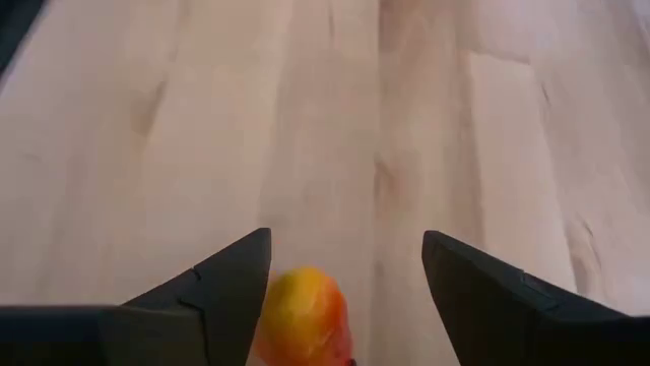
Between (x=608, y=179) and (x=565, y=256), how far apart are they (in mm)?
56

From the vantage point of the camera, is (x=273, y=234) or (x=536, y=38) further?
(x=536, y=38)

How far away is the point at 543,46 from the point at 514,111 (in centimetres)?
6.0

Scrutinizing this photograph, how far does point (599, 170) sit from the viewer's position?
0.168 m

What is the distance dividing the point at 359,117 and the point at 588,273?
12.3cm

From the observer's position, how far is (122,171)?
122mm

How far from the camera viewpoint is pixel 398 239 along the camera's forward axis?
13.3cm

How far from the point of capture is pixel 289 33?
0.162 meters

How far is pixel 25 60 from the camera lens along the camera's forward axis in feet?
0.428

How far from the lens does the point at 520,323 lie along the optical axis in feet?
0.204

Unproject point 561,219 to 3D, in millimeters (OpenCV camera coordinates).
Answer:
(111, 16, 152)

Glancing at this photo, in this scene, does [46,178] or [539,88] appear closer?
[46,178]

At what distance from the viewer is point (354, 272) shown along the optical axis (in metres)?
0.125

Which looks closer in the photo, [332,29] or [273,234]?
[273,234]

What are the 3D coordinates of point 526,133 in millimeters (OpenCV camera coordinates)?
(105, -26, 168)

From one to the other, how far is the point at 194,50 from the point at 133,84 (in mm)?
31

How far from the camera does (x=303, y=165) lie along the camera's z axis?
0.137 metres

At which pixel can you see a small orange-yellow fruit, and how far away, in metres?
(301, 315), 0.093 metres
